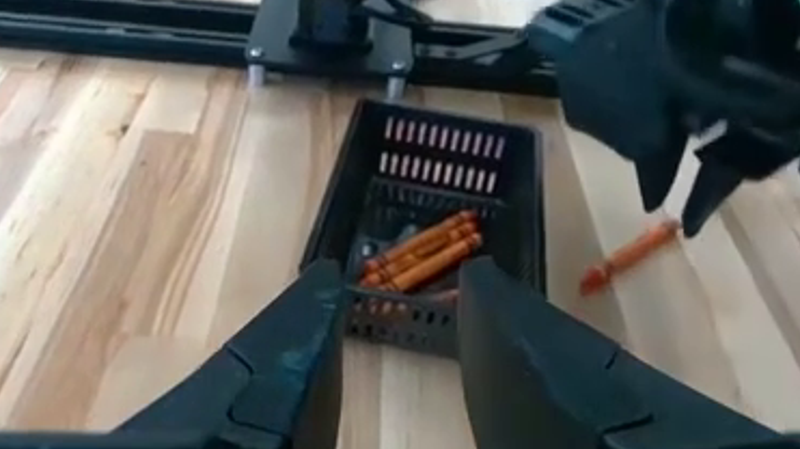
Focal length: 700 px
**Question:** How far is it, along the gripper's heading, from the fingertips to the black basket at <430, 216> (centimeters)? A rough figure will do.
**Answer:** ~30 centimeters.

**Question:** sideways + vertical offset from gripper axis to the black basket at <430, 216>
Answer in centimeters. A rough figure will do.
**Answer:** Right by 4 centimeters, down by 11 centimeters.

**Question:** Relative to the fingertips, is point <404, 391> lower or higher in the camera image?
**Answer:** Lower.

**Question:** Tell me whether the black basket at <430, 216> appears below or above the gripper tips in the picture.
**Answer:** Above.

